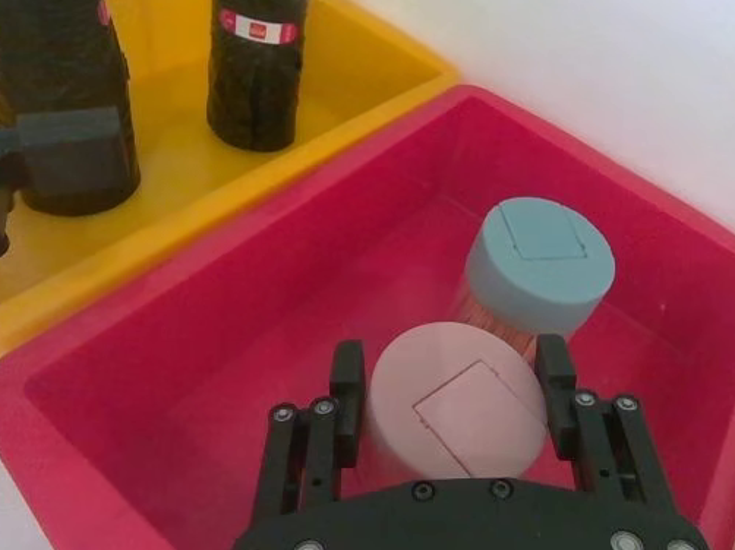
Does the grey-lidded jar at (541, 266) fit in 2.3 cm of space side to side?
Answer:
No
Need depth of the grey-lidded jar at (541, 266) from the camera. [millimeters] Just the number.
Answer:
185
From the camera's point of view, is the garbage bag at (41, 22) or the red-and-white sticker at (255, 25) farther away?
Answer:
red-and-white sticker
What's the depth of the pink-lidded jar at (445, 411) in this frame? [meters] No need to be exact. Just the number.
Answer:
0.14
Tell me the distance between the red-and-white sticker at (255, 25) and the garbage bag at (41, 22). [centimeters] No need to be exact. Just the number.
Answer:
8
